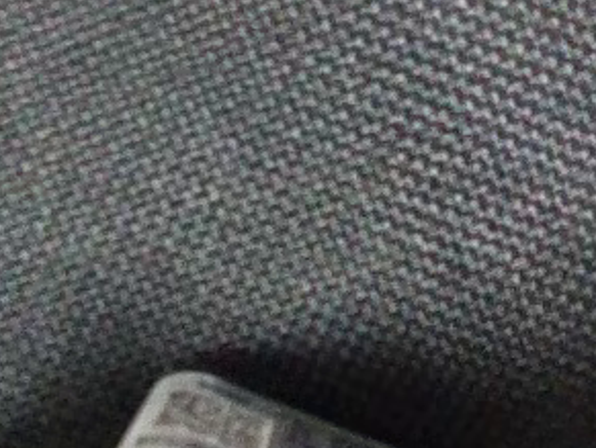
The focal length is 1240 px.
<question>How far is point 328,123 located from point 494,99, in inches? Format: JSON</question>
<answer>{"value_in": 0.7}</answer>
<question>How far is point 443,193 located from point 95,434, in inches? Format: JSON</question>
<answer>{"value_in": 1.9}</answer>
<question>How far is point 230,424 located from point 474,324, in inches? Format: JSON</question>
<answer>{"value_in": 1.2}</answer>
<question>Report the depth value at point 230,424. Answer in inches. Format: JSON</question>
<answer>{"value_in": 4.8}</answer>
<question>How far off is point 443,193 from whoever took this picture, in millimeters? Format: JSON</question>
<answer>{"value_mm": 133}</answer>
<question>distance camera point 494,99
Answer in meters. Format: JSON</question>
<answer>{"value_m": 0.131}</answer>
